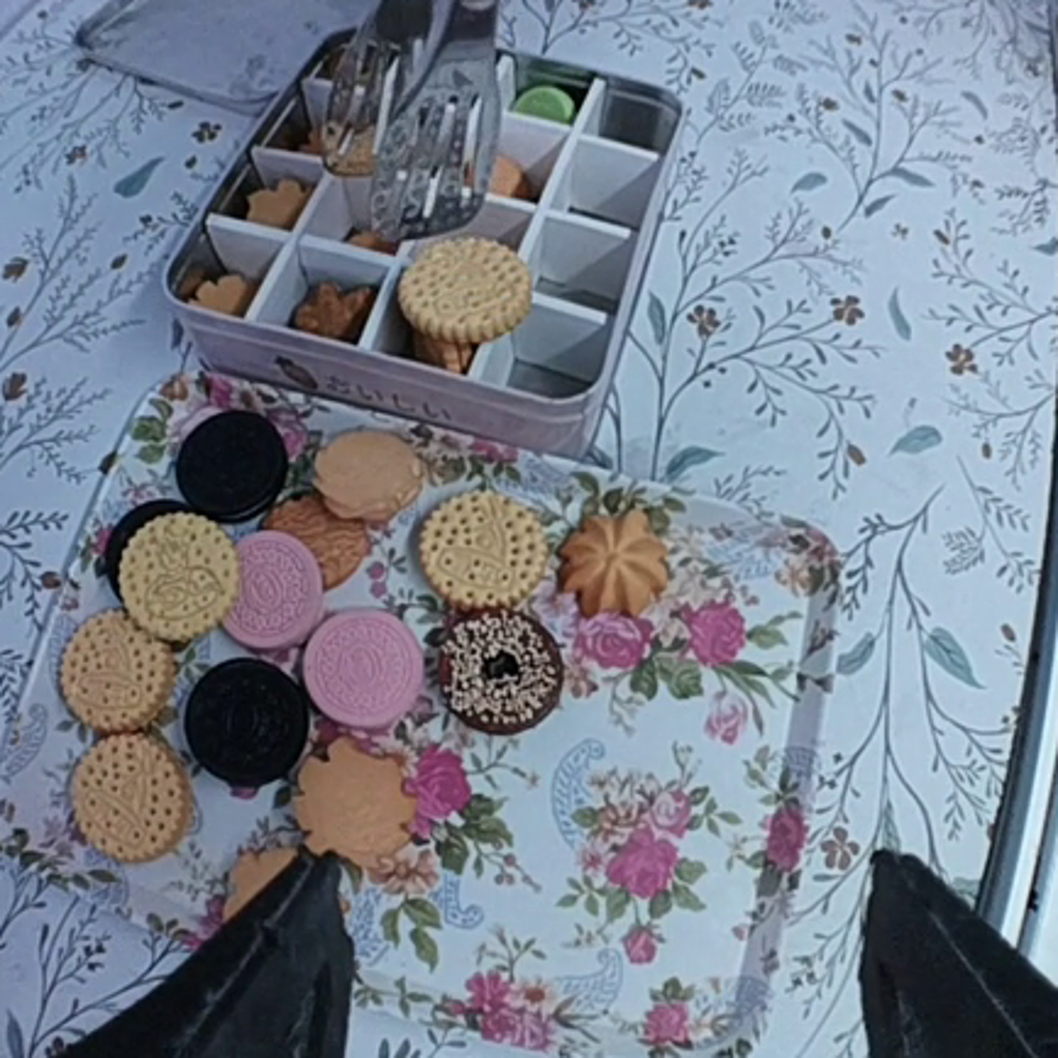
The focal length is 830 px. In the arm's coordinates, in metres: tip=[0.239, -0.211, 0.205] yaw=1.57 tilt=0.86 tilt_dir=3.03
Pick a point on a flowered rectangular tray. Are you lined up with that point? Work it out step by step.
Flowered rectangular tray: at (587, 895)
Spot straight below the gripper: (541, 849)
Offset right in the picture ~ 0.016 m
Offset up in the picture ~ -0.017 m
Picture right, in the arm's axes = (cos(yaw), sin(yaw)) = (cos(1.57), sin(1.57)) = (0.001, 1.000)
Picture up, in the arm's axes = (-sin(yaw), cos(yaw)) = (-1.000, 0.001)
Move = offset right * picture right + offset up * picture up = 0.016 * (0.001, 1.000) + (-0.017) * (-1.000, 0.001) = (0.017, 0.016) m
Target = tip + move = (0.239, -0.211) + (0.017, 0.016) = (0.256, -0.195) m
Length of the move = sqrt(0.017**2 + 0.016**2) = 0.023 m
Lined up (within 0.02 m)? 0.023 >= 0.02, so no
